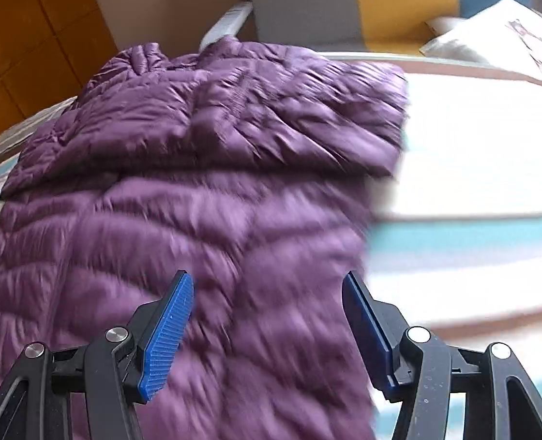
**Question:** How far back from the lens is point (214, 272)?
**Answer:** approximately 177 millimeters

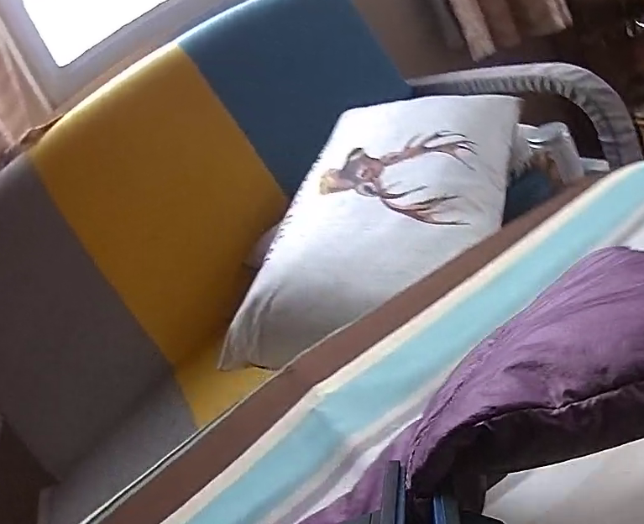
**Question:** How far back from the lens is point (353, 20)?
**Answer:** approximately 1028 millimeters

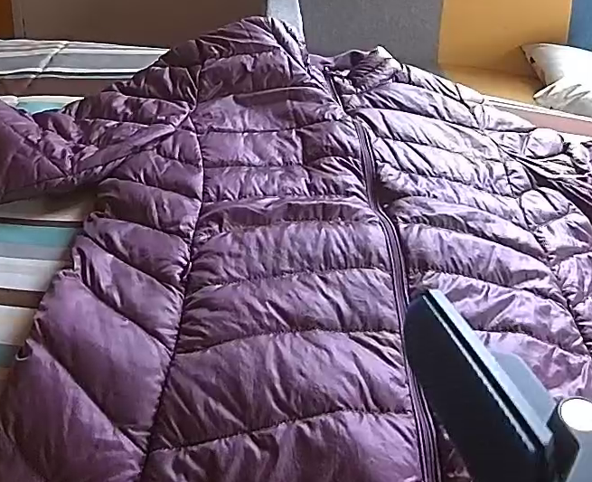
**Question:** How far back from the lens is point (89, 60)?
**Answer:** approximately 647 millimeters

